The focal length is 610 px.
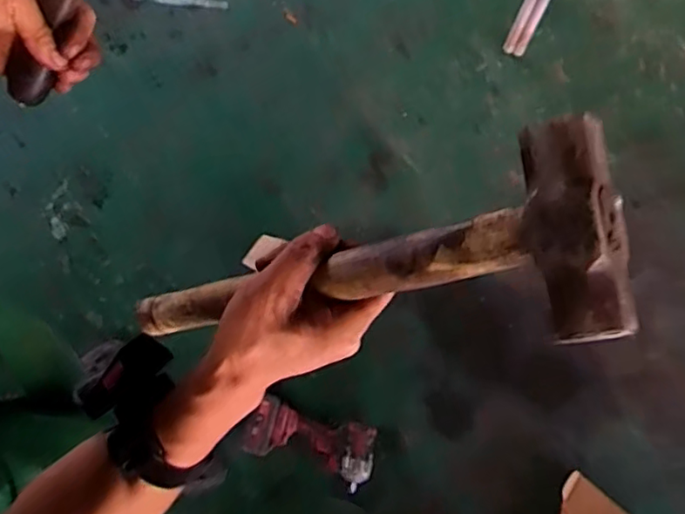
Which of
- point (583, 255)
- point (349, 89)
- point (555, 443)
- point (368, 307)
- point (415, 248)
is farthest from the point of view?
point (349, 89)

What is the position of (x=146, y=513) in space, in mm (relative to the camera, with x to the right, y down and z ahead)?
(-136, 178, 422)

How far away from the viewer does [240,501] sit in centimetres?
124.1

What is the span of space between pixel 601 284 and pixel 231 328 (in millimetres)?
216

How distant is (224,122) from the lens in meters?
1.445

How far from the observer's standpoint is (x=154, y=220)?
1.405m

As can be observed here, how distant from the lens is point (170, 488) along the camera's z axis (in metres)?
0.418

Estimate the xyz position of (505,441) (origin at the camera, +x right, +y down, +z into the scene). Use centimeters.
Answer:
(35.7, 40.5, 133.5)

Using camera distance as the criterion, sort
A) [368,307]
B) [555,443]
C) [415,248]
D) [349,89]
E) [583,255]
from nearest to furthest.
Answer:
[583,255] < [415,248] < [368,307] < [555,443] < [349,89]

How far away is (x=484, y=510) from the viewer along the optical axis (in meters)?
1.276

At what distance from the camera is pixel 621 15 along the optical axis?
62.51 inches

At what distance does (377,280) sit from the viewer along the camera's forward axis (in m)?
0.353

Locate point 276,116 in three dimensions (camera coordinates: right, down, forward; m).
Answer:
(-0.158, -0.339, 1.463)

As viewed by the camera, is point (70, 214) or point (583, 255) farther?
point (70, 214)

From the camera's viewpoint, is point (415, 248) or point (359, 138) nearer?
point (415, 248)

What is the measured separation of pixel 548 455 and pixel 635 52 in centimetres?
101.8

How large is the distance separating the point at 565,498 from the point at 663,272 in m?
0.553

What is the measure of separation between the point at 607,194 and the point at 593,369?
1.150 metres

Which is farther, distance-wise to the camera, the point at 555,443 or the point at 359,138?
the point at 359,138

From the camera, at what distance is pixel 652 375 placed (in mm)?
1281

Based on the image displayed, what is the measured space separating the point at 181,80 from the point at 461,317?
862 millimetres

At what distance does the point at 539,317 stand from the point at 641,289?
23.3cm

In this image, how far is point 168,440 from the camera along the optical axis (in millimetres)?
394
